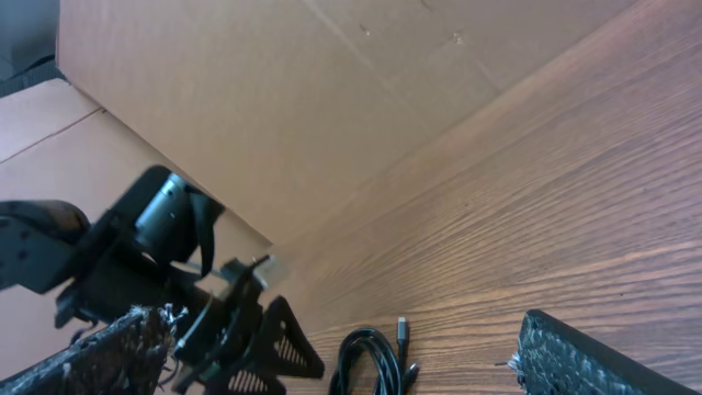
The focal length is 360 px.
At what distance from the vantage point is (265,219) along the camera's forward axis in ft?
3.462

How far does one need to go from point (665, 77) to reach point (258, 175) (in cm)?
80.3

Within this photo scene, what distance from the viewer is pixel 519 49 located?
52.3 centimetres

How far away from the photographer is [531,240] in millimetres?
323

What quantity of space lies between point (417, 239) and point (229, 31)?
532mm

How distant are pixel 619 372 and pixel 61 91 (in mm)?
1335

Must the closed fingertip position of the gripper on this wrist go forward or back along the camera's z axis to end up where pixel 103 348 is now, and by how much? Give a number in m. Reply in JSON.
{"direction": "back", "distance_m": 0.025}

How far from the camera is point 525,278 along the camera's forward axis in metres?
0.301

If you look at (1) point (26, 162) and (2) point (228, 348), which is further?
(1) point (26, 162)

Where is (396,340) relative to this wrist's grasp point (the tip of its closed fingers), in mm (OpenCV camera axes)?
(51, 117, 277)

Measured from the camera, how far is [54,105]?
99.0cm

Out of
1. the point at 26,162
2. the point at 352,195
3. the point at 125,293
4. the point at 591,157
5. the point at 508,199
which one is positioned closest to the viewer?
the point at 125,293

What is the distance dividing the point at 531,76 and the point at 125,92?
0.931m

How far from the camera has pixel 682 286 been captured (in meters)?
0.210

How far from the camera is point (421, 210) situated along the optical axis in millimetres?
523

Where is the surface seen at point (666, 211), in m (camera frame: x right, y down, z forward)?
(0.222, 0.011, 0.246)

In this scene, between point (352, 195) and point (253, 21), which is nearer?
point (253, 21)

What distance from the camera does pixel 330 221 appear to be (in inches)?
32.71

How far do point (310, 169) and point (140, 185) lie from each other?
584 millimetres

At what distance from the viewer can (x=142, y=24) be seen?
74.5cm

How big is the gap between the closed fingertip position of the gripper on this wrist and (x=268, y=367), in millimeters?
212

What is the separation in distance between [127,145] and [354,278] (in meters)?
0.885

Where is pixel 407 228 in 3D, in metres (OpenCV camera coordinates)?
(0.086, 0.048, 0.520)

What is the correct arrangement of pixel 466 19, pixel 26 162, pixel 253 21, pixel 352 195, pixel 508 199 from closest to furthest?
pixel 508 199 < pixel 466 19 < pixel 253 21 < pixel 352 195 < pixel 26 162

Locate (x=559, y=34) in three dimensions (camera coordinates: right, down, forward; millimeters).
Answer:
(296, -225, 493)

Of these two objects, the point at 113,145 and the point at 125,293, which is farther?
the point at 113,145

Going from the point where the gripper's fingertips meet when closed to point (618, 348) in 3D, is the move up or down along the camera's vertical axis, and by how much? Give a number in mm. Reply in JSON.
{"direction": "down", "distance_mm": 58}
